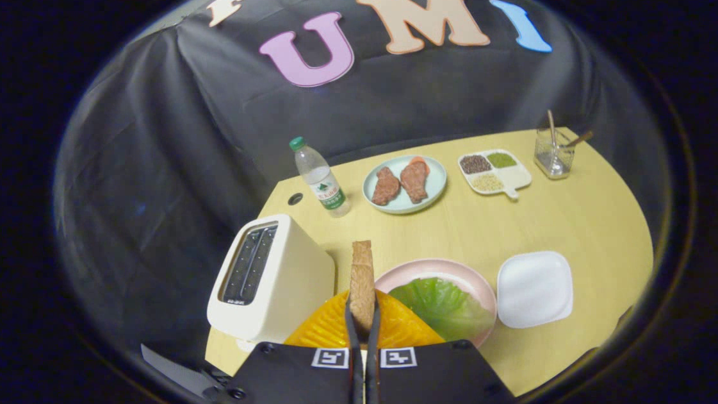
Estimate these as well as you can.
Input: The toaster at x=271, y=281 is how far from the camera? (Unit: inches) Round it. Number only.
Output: 9
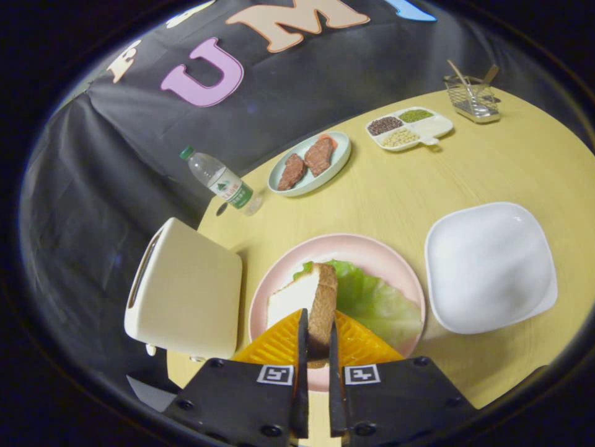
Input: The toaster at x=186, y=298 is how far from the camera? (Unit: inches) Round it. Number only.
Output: 9
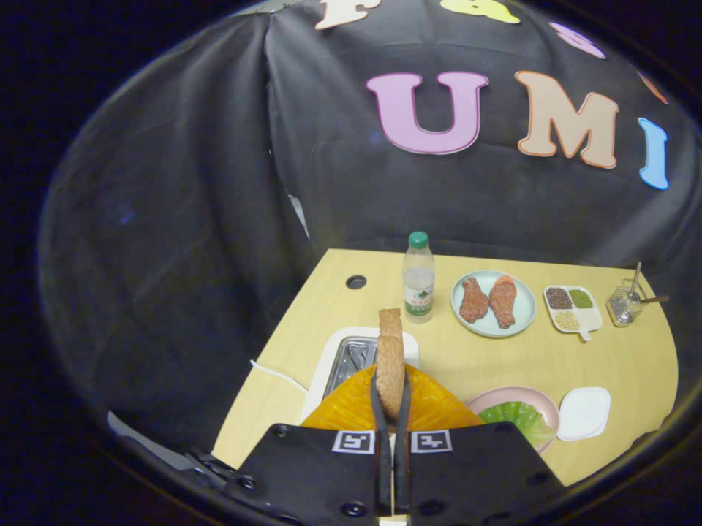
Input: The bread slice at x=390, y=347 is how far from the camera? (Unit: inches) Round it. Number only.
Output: 5
